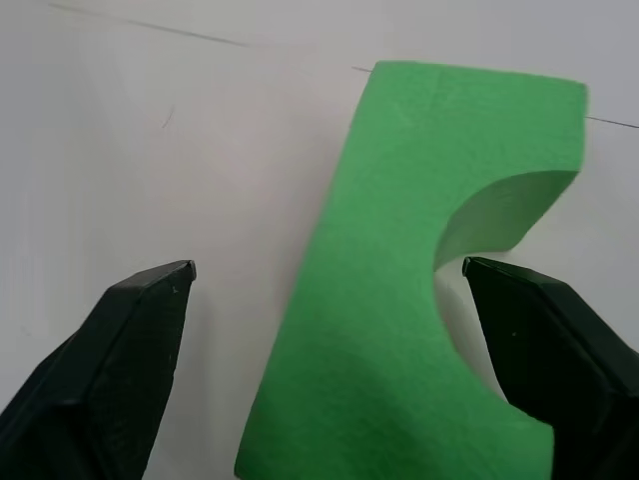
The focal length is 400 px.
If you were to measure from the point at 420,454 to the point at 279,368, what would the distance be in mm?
28

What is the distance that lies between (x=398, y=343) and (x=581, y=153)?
0.06m

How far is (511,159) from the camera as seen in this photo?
8.2 centimetres

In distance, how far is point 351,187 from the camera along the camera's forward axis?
0.09 metres

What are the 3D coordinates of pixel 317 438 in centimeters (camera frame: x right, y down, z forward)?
(0.0, 3.4, 6.7)

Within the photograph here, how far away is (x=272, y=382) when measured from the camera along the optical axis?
0.236 ft

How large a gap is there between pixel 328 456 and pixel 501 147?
7.0 cm

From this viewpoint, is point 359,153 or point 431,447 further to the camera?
point 359,153

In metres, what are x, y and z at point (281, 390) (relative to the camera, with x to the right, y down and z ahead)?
(-0.006, 0.027, 0.071)

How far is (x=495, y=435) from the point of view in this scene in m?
0.06

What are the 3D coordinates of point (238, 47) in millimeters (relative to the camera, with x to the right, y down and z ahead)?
(-34, -85, 173)

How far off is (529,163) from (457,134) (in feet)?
0.05

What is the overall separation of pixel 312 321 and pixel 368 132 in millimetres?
45

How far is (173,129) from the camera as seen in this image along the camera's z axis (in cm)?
15.9

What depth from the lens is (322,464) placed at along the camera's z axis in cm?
6.5

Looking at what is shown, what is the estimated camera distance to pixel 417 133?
8.8 centimetres

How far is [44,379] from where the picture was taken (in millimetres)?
57

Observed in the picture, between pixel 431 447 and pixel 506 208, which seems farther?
pixel 506 208

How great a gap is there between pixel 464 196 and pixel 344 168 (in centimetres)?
2.6

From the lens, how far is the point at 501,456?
0.06 m
